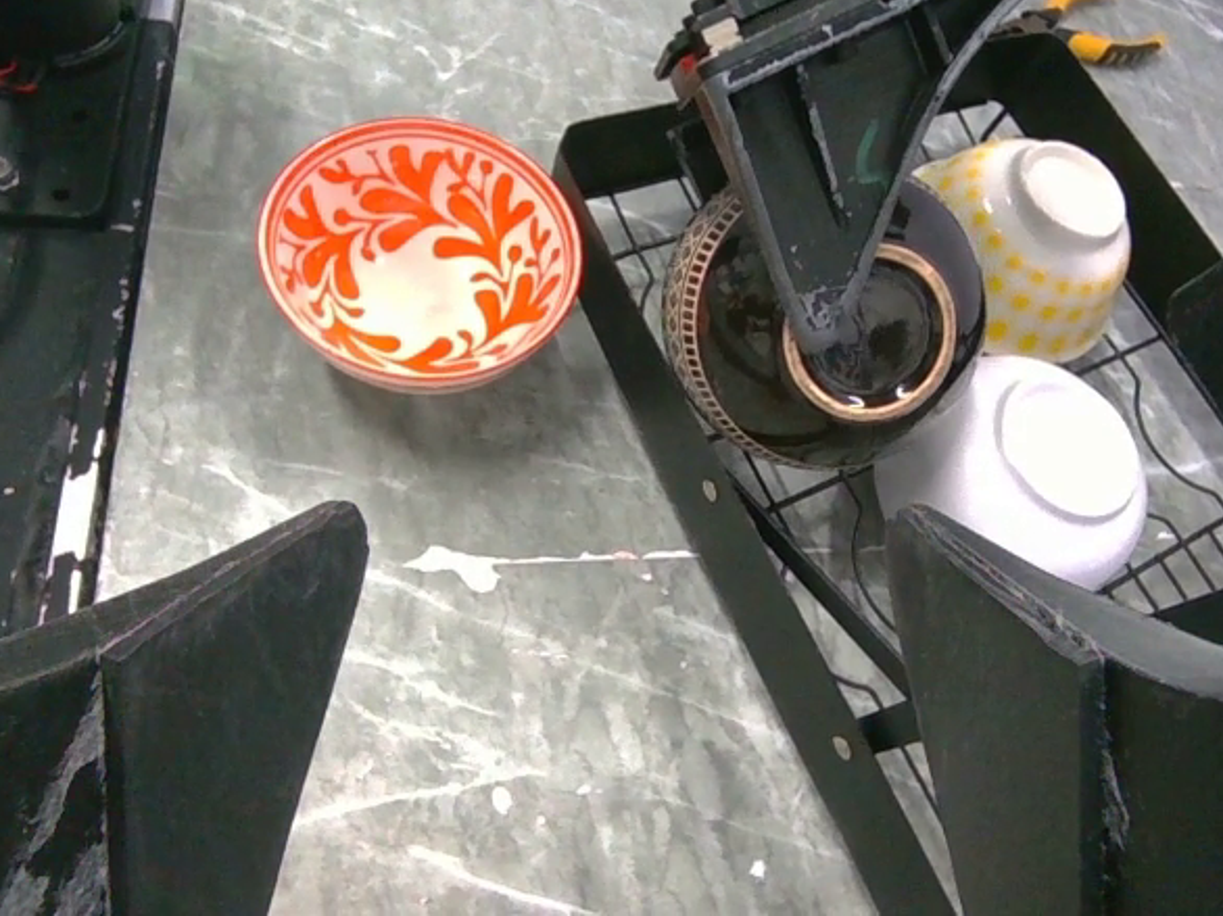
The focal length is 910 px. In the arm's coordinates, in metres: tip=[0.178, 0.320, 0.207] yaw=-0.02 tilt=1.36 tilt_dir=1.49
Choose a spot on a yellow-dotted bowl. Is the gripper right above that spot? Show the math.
Yellow-dotted bowl: pixel (1032, 195)
Going straight down, the gripper lands at: (501, 715)
Error right in the image ~ 0.204 m
Error up in the image ~ 0.212 m
Image right, in the arm's axes = (cos(yaw), sin(yaw)) = (cos(-0.02), sin(-0.02)) = (1.000, -0.020)
Image up, in the arm's axes = (-sin(yaw), cos(yaw)) = (0.020, 1.000)
Move = error right * image right + error up * image up = 0.204 * (1.000, -0.020) + 0.212 * (0.020, 1.000) = (0.208, 0.208) m
New position = tip + move = (0.178, 0.320) + (0.208, 0.208) = (0.386, 0.528) m
Length of the move = sqrt(0.208**2 + 0.208**2) = 0.294 m
Lined up (within 0.02 m)? 0.294 >= 0.02, so no
